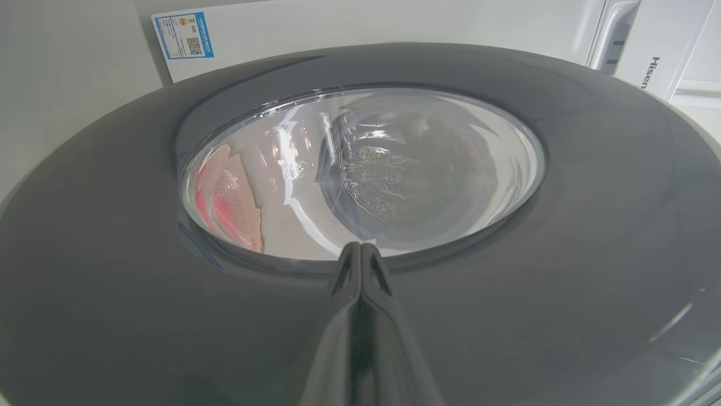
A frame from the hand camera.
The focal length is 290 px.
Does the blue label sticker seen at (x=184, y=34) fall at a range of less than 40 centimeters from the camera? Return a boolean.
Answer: false
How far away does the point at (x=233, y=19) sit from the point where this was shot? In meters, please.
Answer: 0.46 meters
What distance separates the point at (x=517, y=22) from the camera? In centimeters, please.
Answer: 37 centimeters
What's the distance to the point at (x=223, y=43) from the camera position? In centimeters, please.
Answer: 48 centimeters
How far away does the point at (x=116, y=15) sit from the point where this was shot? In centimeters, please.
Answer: 46 centimeters
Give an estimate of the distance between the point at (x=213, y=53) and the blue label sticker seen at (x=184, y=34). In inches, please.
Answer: 2 inches
